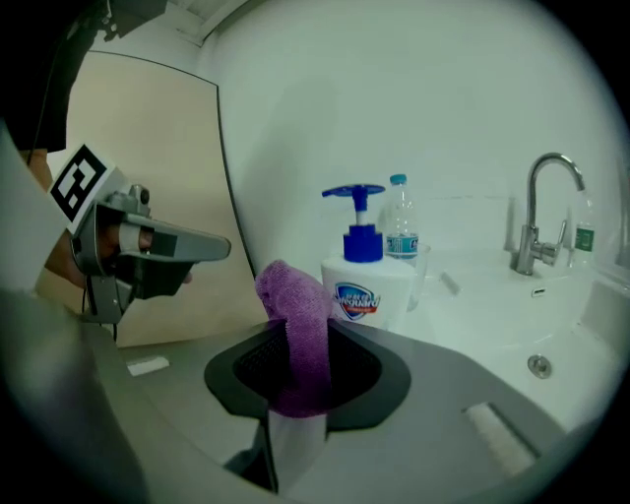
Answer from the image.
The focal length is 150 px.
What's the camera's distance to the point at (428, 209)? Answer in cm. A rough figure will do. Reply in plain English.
29 centimetres, roughly.
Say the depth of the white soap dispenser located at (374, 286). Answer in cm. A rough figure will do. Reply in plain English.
Approximately 9 centimetres.
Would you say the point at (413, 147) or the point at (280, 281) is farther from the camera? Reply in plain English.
It's the point at (413, 147).
